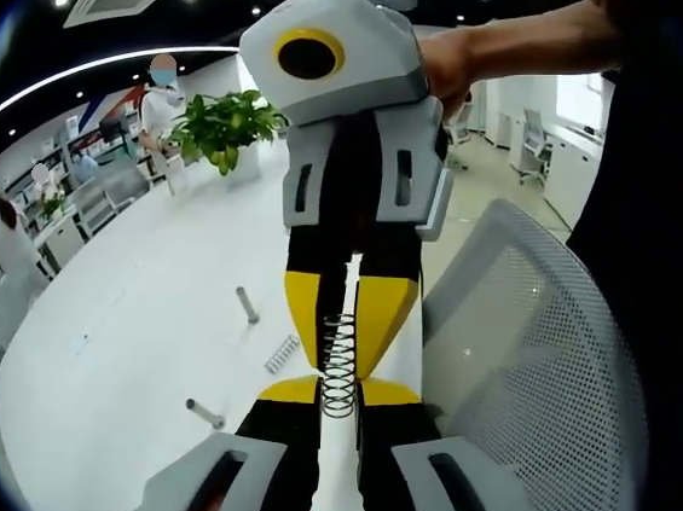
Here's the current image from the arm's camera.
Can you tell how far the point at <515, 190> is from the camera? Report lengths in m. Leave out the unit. 2.370
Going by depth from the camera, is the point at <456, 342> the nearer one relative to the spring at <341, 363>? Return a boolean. False
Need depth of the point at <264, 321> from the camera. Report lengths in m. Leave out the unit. 0.323
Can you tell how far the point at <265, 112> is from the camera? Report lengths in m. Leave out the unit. 0.650
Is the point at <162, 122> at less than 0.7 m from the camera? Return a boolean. False
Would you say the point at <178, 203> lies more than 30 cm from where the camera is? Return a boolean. True
